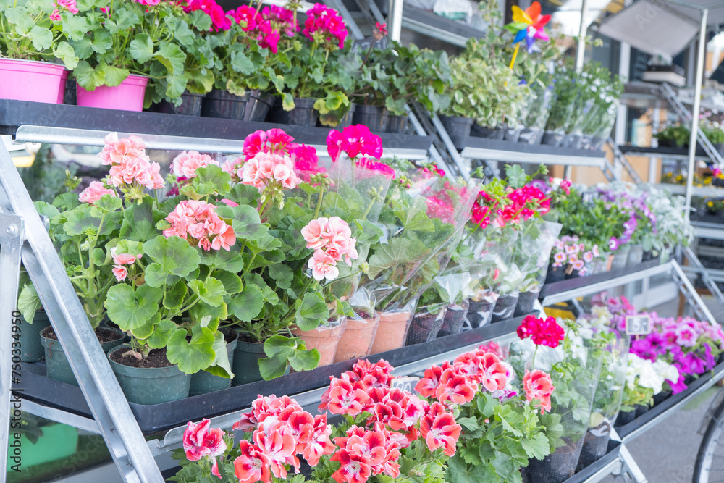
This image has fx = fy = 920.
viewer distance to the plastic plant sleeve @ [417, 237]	6.2 ft
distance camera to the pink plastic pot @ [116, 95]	5.9 ft
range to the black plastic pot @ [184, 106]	6.3 ft
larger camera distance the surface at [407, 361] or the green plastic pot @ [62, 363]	the surface at [407, 361]
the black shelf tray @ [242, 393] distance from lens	5.3 ft
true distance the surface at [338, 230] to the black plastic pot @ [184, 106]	1.9 ft
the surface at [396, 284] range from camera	6.2 ft
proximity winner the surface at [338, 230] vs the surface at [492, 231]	the surface at [338, 230]
